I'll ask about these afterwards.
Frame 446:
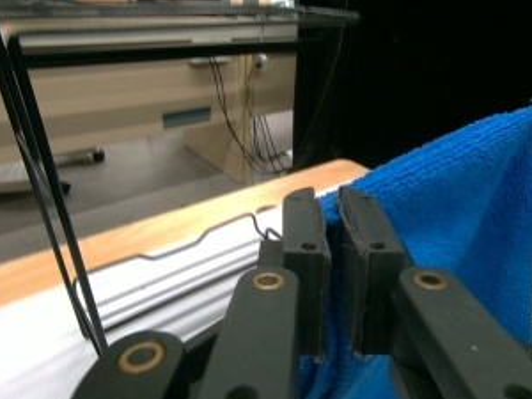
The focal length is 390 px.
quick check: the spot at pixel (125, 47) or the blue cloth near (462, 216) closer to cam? the blue cloth near (462, 216)
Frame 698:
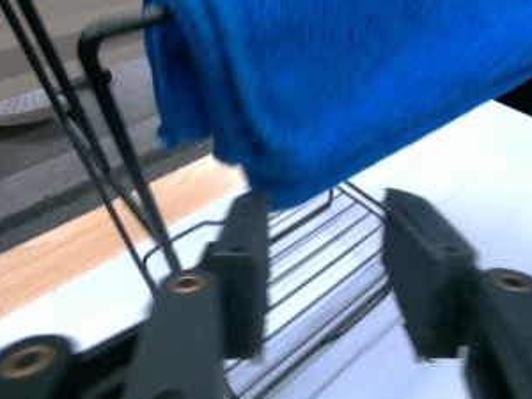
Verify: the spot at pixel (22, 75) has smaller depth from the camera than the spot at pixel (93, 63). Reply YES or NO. NO
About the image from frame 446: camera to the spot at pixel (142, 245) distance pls about 0.49 m
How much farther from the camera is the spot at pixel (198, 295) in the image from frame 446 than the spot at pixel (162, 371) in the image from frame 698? 0.35 m
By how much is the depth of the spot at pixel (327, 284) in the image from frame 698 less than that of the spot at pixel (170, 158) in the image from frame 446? 1.75 m
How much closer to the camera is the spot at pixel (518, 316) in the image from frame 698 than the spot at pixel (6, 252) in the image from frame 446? 1.32 m
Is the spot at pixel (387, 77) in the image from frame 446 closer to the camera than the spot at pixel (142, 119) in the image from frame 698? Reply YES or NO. YES
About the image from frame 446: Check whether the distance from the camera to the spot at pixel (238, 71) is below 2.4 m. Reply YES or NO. YES
